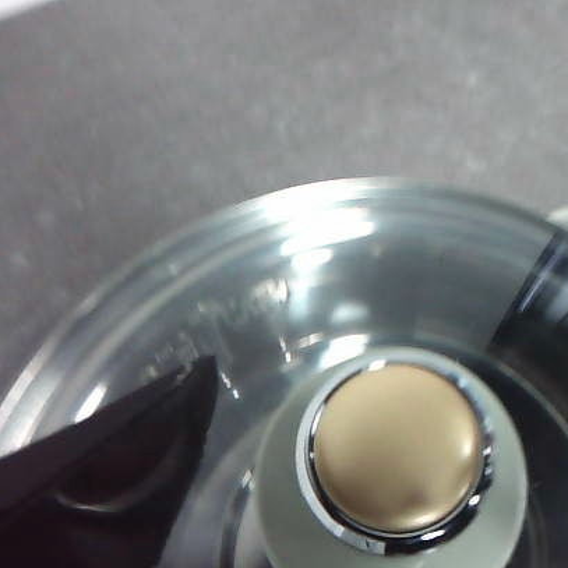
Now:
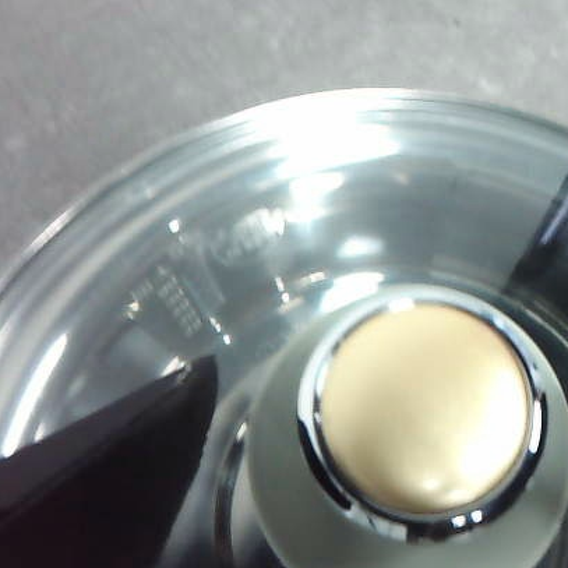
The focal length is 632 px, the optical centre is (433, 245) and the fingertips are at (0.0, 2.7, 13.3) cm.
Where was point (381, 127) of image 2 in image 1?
[371, 211]
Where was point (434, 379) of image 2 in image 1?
[404, 426]
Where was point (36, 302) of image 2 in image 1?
[78, 363]
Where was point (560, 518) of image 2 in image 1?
[512, 542]
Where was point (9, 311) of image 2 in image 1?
[55, 372]
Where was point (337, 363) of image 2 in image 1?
[327, 413]
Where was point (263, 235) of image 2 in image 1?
[268, 303]
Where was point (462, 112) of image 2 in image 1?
[441, 199]
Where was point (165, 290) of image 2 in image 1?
[183, 352]
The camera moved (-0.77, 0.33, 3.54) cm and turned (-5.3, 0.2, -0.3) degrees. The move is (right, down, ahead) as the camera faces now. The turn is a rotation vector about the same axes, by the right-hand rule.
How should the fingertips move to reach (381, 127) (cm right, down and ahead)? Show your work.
Same point in image 1: (371, 211)
Lens distortion: small
Without the rotation = (371, 211) rotated by (5.3, -0.2, 0.3) degrees = (369, 152)
Shift in y = 152 - 127 = 25 px
Pixels from centre = 152 - 245 = -93 px
Depth = (focal length × move down - pixels from centre × move ahead) / shift = (632 × 0.33 - (-93) × 3.54) / 25 = (208.56 - (-329.22)) / 25 = 537.78 / 25 = 21.5 cm
Right of the camera = (x - centre x) × depth / focal length = (381 - 433) × 21.5 / 632 = -1.8 cm
Down from the camera = (y - centre y) × depth / focal length = (127 - 245) × 21.5 / 632 = -4.0 cm
From the fingertips = (right, down, depth) - fingertips = (-1.8, -4.0, 21.5) - (0.0, 2.7, 13.3) = (-1.8, -6.7, 8.2) cm
Is that point where the fingertips would close? no
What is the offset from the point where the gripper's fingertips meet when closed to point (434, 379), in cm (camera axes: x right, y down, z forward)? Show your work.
Same point in image 1: (404, 426)
Lens distortion: small
Without the rotation = (404, 426) rotated by (5.3, -0.2, 0.3) degrees = (402, 364)
Shift in x = 402 - 434 = -32 px
Pixels from centre = 402 - 433 = -31 px
Depth = (focal length × move right - pixels from centre × move ahead) / shift = (632 × (-0.77) - (-31) × 3.54) / (-32) = (-486.64 - (-109.74)) / (-32) = -376.9 / (-32) = 11.8 cm
Right of the camera = (x - centre x) × depth / focal length = (434 - 433) × 11.8 / 632 = 0.0 cm
Down from the camera = (y - centre y) × depth / focal length = (379 - 245) × 11.8 / 632 = 2.5 cm
From the fingertips = (right, down, depth) - fingertips = (0.0, 2.5, 11.8) - (0.0, 2.7, 13.3) = (0.0, -0.2, -1.5) cm
Is that point where the fingertips would close? yes
